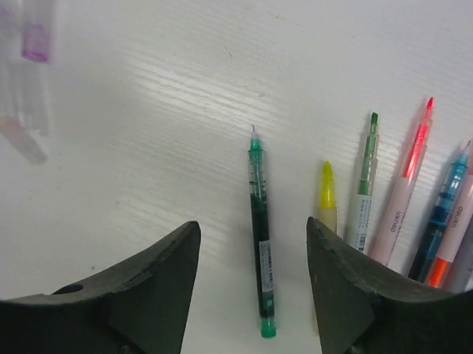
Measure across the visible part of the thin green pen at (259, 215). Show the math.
Physical size ≈ 12.4 cm
Opposite edges: (253, 126), (269, 338)
Size in the image = √((269 − 253)² + (338 − 126)²) = 213 px
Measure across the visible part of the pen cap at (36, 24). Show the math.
Physical size ≈ 1.8 cm
Opposite edges: (22, 24), (51, 25)
Size in the image = √((51 − 22)² + (25 − 24)²) = 29 px
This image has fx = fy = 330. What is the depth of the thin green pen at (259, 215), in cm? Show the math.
Depth = focal length × physical size ÷ size in the image = 330 × 12.4 ÷ 213 = 19.2 cm
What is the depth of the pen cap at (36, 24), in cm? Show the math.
Depth = focal length × physical size ÷ size in the image = 330 × 1.8 ÷ 29 = 20.5 cm
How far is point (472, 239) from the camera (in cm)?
17.7
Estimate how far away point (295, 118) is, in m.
0.185
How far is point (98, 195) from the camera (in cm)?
19.8
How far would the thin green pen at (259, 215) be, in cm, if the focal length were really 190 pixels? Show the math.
Depth = focal length × physical size ÷ size in the image = 190 × 12.4 ÷ 213 = 11.1 cm
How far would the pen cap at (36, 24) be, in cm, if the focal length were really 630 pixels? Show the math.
Depth = focal length × physical size ÷ size in the image = 630 × 1.8 ÷ 29 = 39.1 cm
